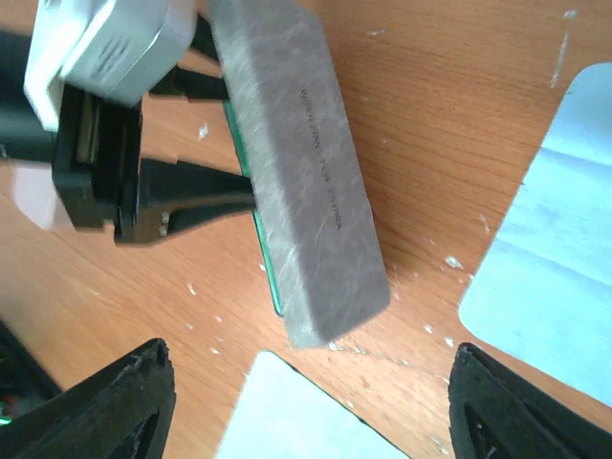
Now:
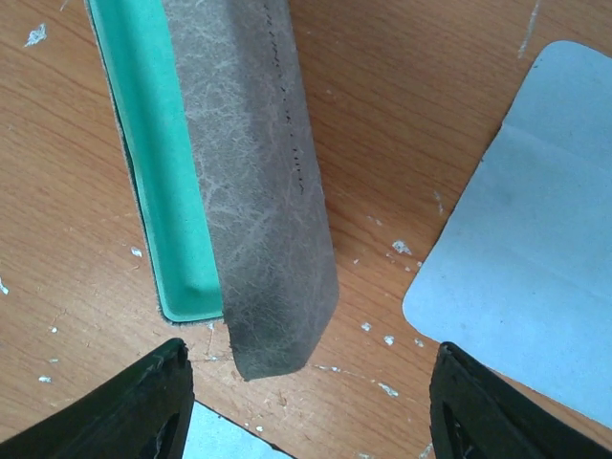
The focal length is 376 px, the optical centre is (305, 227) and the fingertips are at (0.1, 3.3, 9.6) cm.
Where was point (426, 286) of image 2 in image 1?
[478, 296]
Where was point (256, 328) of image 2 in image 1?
[295, 317]
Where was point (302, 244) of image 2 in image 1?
[334, 264]
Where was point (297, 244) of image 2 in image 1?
[327, 264]
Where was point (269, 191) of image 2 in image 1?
[296, 234]
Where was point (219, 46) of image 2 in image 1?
[264, 155]
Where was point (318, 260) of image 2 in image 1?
[357, 274]
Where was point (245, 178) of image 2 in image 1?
[283, 227]
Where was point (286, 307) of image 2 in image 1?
[310, 303]
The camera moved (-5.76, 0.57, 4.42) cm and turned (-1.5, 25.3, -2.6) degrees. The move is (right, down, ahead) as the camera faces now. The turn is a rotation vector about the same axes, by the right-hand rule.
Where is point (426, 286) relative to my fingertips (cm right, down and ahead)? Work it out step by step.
In image 1: (478, 296)
Lens distortion: small
Corrected for the turn = (478, 296) rotated by (1.5, -25.3, 2.6) degrees = (298, 283)
Disparity in x = 298 − 426 = -128 px
Pixels from centre = 298 − 305 = -7 px
Depth = (focal length × move right − pixels from centre × move ahead) ÷ disparity = (376 × (-5.76) − (-7) × 4.42) ÷ (-128) = (-2165.76 − (-30.94)) ÷ (-128) = -2134.82 ÷ (-128) = 16.7 cm
Right of the camera = (x − centre x) × depth ÷ focal length = (426 − 305) × 16.7 ÷ 376 = 5.4 cm
Down from the camera = (y − centre y) × depth ÷ focal length = (286 − 227) × 16.7 ÷ 376 = 2.6 cm
Offset = (right, down, depth) − fingertips = (5.4, 2.6, 16.7) − (0.1, 3.3, 9.6) = (5.3, -0.7, 7.1) cm
If I closed now, would that point be between the fingertips? no
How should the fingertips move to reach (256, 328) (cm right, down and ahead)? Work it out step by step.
In image 1: (295, 317)
Lens distortion: small
Corrected for the turn = (295, 317) rotated by (1.5, -25.3, 2.6) degrees = (111, 312)
Disparity in x = 111 − 256 = -145 px
Pixels from centre = 111 − 305 = -194 px
Depth = (focal length × move right − pixels from centre × move ahead) ÷ disparity = (376 × (-5.76) − (-194) × 4.42) ÷ (-145) = (-2165.76 − (-857.48)) ÷ (-145) = -1308.28 ÷ (-145) = 9.0 cm
Right of the camera = (x − centre x) × depth ÷ focal length = (256 − 305) × 9.0 ÷ 376 = -1.2 cm
Down from the camera = (y − centre y) × depth ÷ focal length = (328 − 227) × 9.0 ÷ 376 = 2.4 cm
Offset = (right, down, depth) − fingertips = (-1.2, 2.4, 9.0) − (0.1, 3.3, 9.6) = (-1.3, -0.9, -0.6) cm
If I closed now, would that point be between the fingertips? maybe
